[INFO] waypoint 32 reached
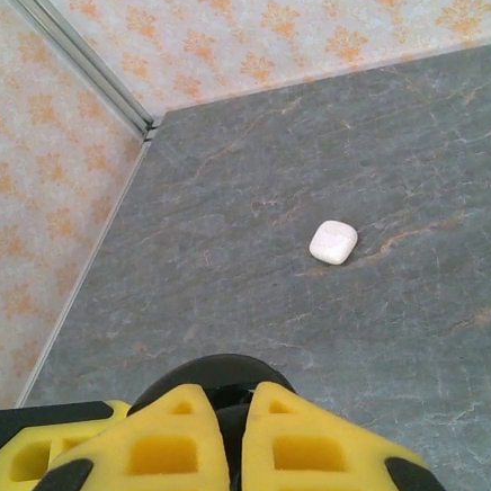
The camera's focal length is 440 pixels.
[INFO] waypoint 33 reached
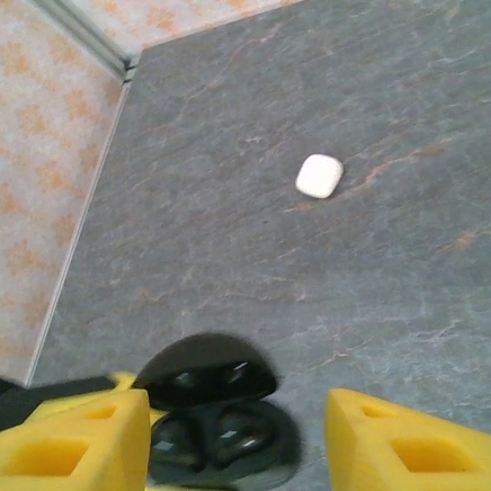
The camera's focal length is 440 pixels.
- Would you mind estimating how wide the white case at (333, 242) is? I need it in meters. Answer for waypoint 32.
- 0.044 metres.
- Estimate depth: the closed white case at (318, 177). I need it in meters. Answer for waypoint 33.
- 0.464 metres.
